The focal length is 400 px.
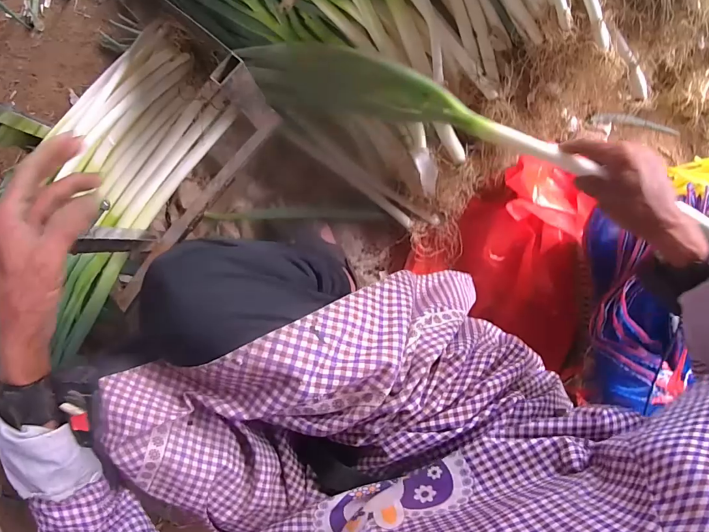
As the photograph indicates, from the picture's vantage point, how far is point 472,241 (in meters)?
0.75

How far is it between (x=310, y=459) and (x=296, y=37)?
66.8 cm

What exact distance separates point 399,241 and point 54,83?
3.336ft

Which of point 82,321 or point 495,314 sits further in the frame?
point 495,314

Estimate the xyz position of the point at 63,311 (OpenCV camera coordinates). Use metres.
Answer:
(-0.486, 0.095, 0.544)

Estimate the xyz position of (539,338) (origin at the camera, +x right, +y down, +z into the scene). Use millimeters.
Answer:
(410, 173, 823)

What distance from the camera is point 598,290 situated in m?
0.66

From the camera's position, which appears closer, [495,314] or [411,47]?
[411,47]

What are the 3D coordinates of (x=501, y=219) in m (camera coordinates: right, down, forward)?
(0.285, -0.084, 0.738)

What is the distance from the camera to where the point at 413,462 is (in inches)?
15.56

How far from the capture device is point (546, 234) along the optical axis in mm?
708

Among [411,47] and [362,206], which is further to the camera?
[362,206]

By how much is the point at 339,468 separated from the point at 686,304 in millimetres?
382

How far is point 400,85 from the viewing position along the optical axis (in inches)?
18.73

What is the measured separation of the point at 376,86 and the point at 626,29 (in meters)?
0.38

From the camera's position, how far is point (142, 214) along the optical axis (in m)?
0.57

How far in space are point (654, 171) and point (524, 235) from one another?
1.559 feet

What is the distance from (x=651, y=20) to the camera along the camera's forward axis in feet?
1.19

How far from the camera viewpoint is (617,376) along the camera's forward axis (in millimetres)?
523

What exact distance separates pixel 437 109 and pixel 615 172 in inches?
9.57

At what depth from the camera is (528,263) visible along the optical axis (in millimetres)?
731
